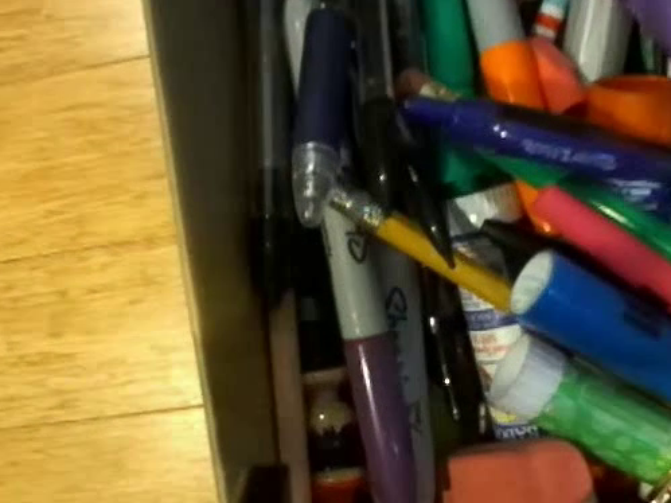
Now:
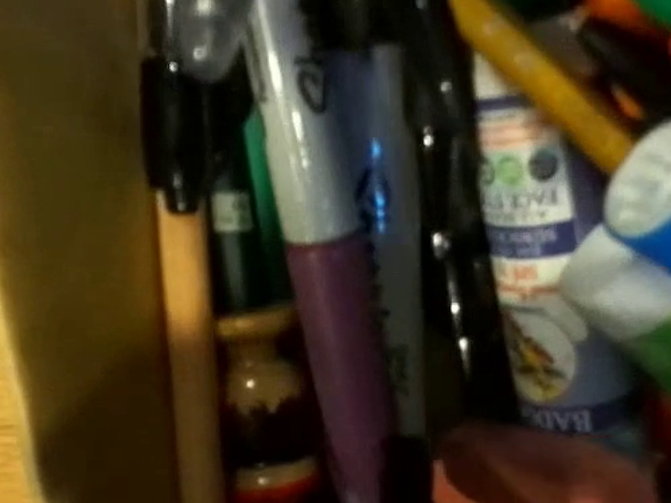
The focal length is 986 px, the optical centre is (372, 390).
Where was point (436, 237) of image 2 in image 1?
[431, 321]
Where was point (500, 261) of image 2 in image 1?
[474, 333]
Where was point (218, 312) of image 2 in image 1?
[304, 370]
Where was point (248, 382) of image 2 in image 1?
[321, 415]
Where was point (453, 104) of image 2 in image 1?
[439, 240]
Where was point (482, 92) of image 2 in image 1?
[453, 232]
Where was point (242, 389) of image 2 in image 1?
[318, 419]
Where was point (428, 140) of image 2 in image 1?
[424, 259]
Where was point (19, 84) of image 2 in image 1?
[204, 224]
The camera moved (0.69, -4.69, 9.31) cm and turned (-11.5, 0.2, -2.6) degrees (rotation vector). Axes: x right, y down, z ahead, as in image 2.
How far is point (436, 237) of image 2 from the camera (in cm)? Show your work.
In image 1: (431, 321)
Lens distortion: small
Without the rotation = (431, 321) rotated by (11.5, -0.2, 2.6) degrees = (437, 119)
Parallax in y = 119 - 237 = -118 px
Pixels from centre = 119 - 390 = -271 px
Depth = (focal length * move down - pixels from centre * move ahead) / parallax = (986 * (-4.69) - (-271) * 9.31) / (-118) = (-4624.34 - (-2523.01)) / (-118) = -2101.33 / (-118) = 17.8 cm
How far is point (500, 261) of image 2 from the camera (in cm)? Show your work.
In image 1: (474, 333)
Lens distortion: small
Without the rotation = (474, 333) rotated by (11.5, -0.2, 2.6) degrees = (481, 134)
Parallax in y = 134 - 261 = -127 px
Pixels from centre = 134 - 390 = -256 px
Depth = (focal length * move down - pixels from centre * move ahead) / parallax = (986 * (-4.69) - (-256) * 9.31) / (-127) = (-4624.34 - (-2383.36)) / (-127) = -2240.98 / (-127) = 17.6 cm
